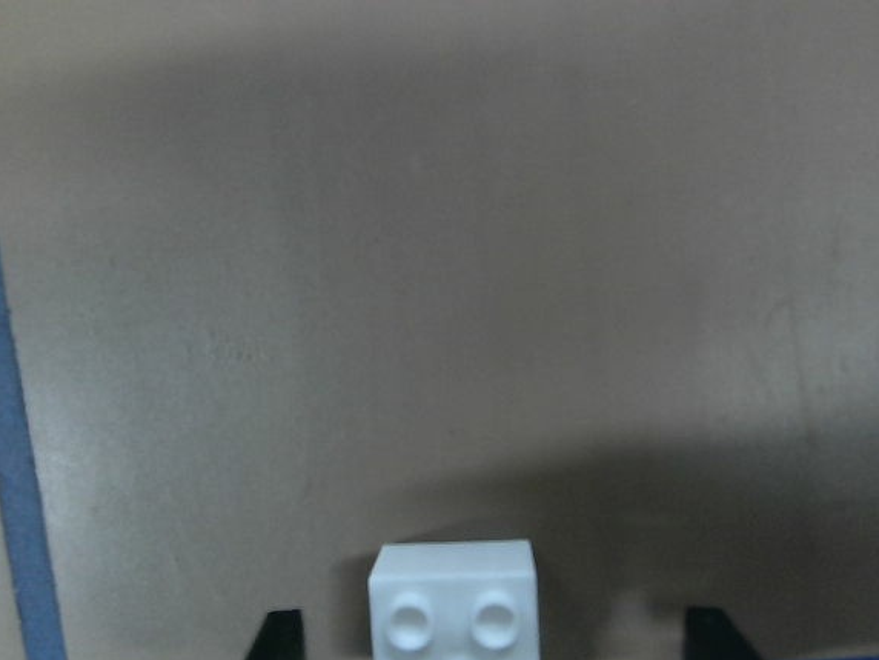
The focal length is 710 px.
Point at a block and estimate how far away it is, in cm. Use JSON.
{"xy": [455, 606], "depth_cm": 14.1}
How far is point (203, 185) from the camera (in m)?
0.16
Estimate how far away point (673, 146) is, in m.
0.15
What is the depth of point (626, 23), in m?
0.15
